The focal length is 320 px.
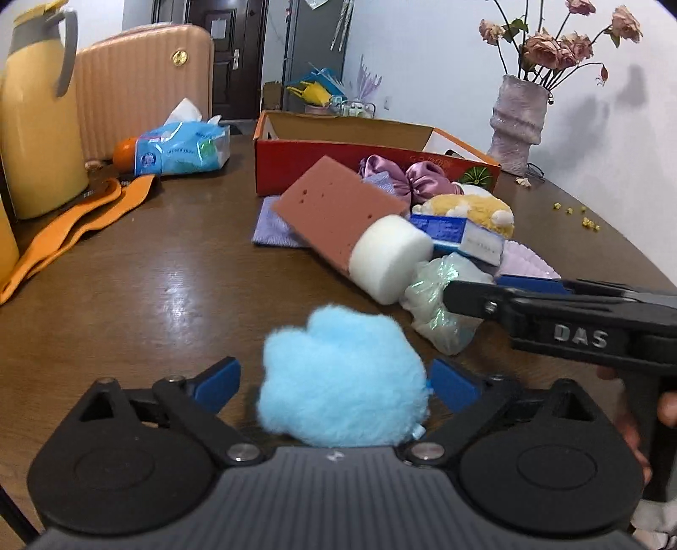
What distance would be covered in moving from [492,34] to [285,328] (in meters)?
0.78

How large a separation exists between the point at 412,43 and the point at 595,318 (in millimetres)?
1870

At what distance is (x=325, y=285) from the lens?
0.804 feet

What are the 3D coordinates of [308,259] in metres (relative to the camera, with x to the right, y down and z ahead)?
(-0.025, -0.019, 0.269)

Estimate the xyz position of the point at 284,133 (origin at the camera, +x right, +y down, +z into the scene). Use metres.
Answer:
(-0.093, -0.264, 0.511)

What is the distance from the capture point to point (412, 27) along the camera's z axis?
130.7 centimetres

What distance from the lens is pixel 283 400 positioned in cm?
13.7

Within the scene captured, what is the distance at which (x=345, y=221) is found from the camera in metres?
0.24

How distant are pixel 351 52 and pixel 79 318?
115.51 inches

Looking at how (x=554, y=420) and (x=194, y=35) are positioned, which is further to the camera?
(x=194, y=35)

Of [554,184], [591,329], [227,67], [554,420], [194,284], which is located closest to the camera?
[554,420]

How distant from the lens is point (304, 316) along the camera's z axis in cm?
21.7

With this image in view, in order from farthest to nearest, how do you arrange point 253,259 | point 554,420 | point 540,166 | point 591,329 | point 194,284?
point 540,166, point 253,259, point 194,284, point 591,329, point 554,420

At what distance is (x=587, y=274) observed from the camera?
32.6 centimetres

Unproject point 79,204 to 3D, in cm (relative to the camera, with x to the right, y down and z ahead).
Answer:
(-34.1, -10.4, 30.5)

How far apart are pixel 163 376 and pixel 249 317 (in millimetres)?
71

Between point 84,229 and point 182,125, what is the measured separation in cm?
20.8

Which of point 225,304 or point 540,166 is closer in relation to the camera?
point 225,304

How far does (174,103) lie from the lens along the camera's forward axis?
0.41 meters

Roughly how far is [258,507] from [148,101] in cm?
57.4

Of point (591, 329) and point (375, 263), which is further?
point (375, 263)

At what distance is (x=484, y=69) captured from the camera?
0.91 metres

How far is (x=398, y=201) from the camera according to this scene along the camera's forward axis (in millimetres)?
233
